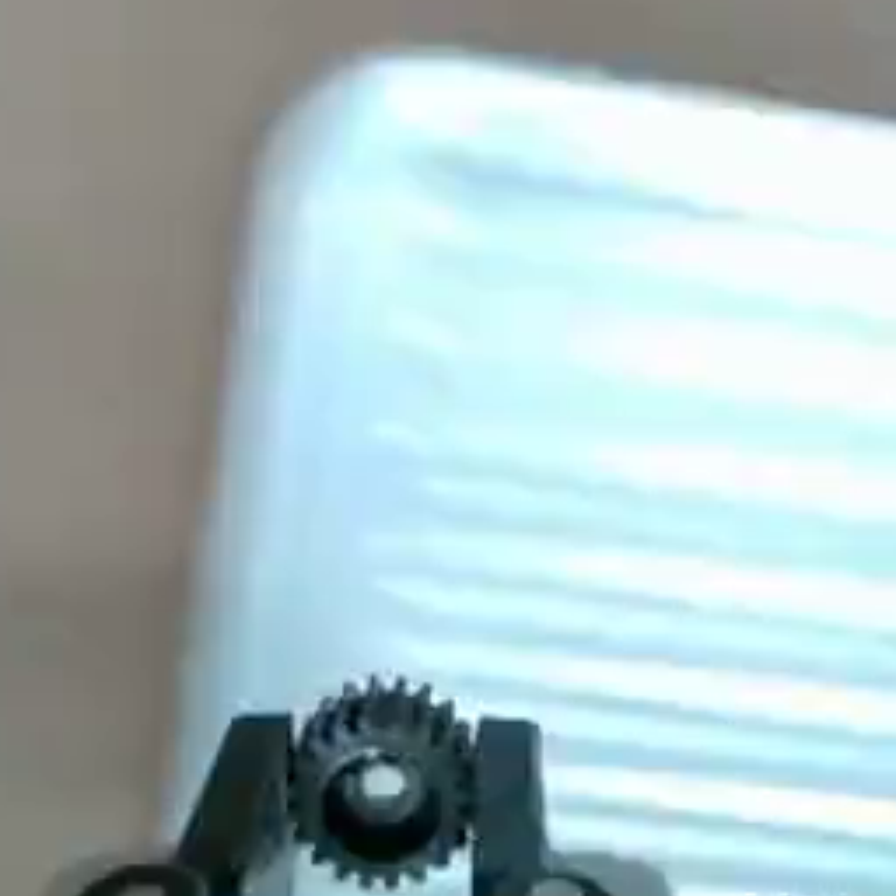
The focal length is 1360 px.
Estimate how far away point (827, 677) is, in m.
0.248
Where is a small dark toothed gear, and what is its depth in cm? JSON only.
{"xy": [379, 754], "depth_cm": 15.4}
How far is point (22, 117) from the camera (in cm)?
23.4
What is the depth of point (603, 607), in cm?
24.4
